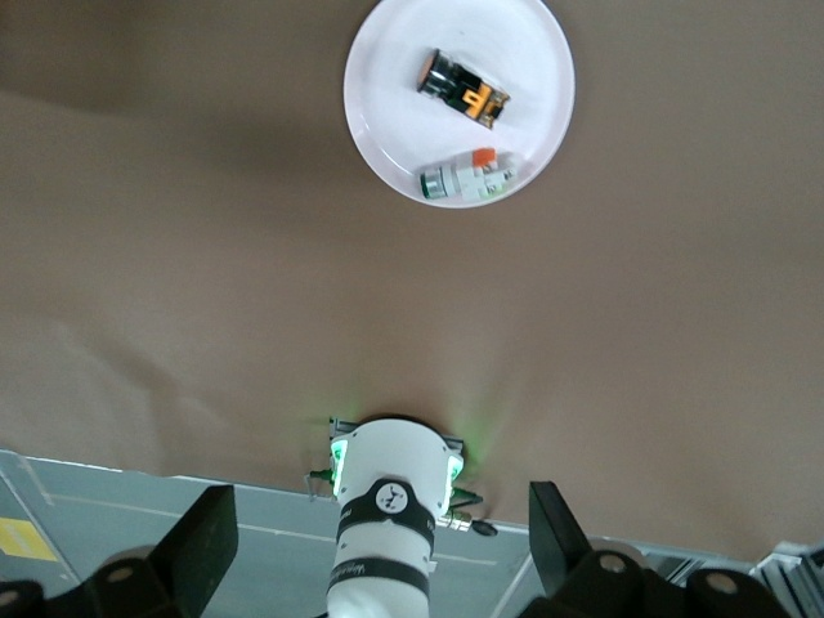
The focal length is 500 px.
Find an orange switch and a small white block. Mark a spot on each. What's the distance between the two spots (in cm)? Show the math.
Orange switch: at (464, 86), depth ≈ 37.1 cm
Small white block: at (469, 178), depth ≈ 42.2 cm
Gap in the image plane ≈ 5.6 cm
Depth gap = 42.2 − 37.1 = 5.1 cm
Distance = √(gap in the image plane² + depth gap²) = √(5.6² + 5.1²) = 7.6 cm
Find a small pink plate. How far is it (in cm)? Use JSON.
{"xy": [393, 122], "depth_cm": 42.2}
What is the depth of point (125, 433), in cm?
75.1
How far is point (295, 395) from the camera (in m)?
0.660
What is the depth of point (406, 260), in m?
0.515
